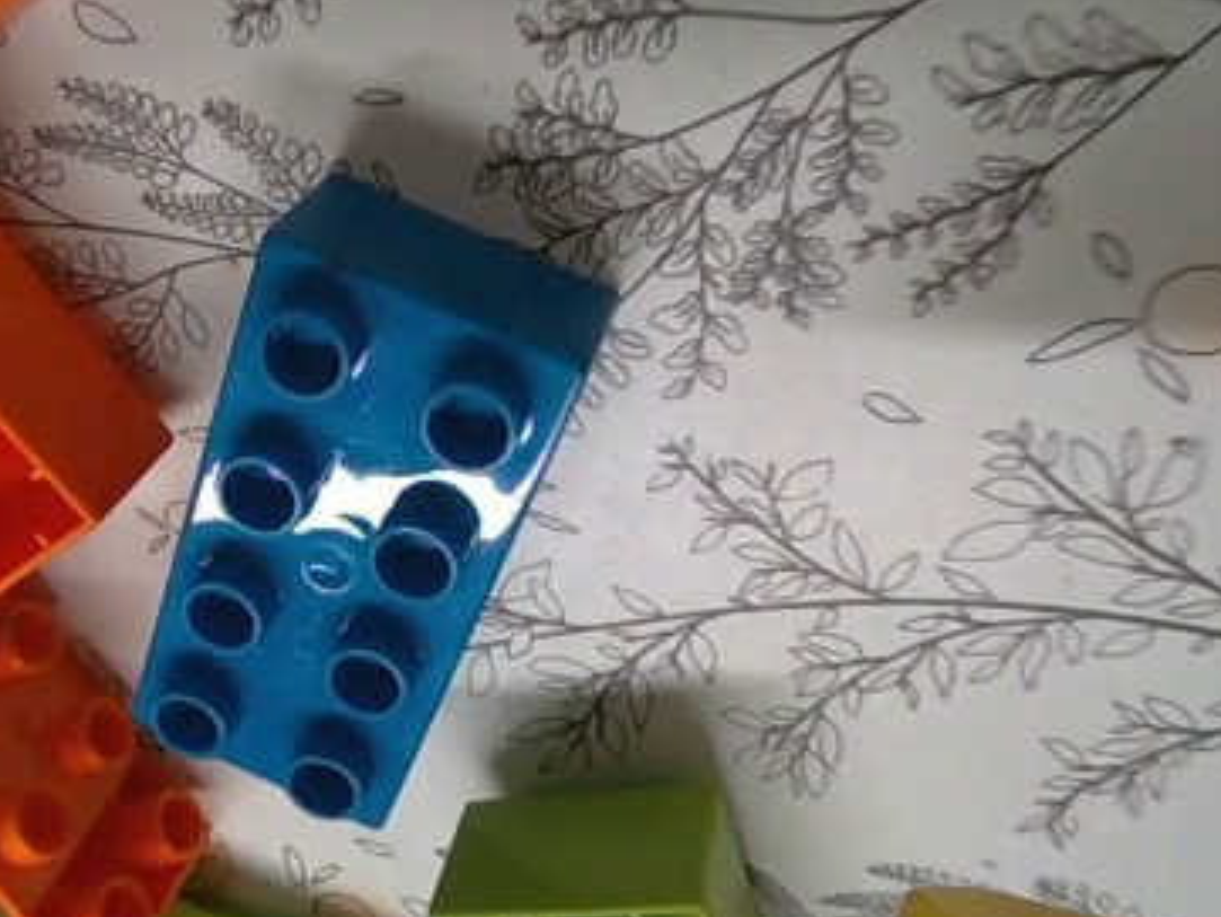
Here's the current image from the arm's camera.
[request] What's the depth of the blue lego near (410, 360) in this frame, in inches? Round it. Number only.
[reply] 5
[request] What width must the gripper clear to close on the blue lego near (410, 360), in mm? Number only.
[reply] 30
